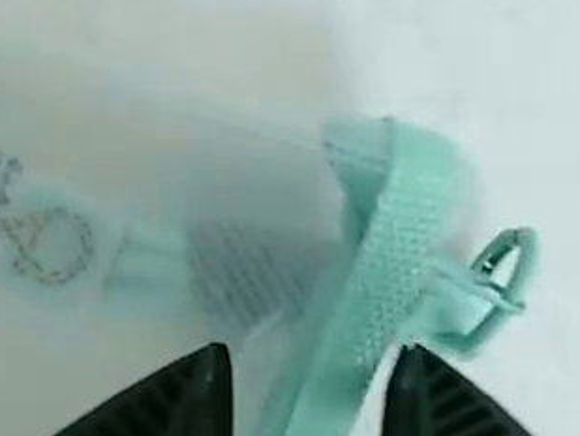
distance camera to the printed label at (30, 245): 15.3 centimeters
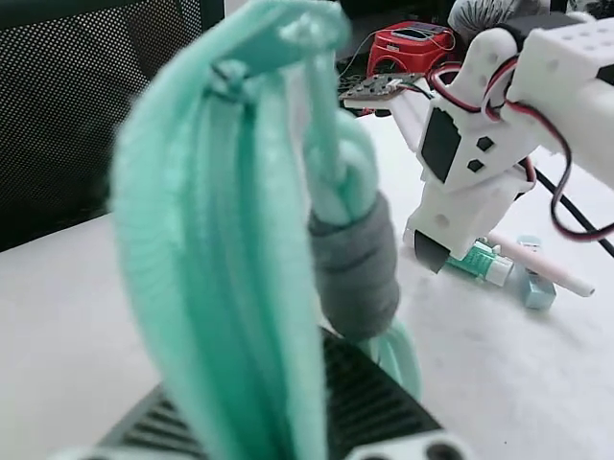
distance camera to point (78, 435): 23.8 centimeters
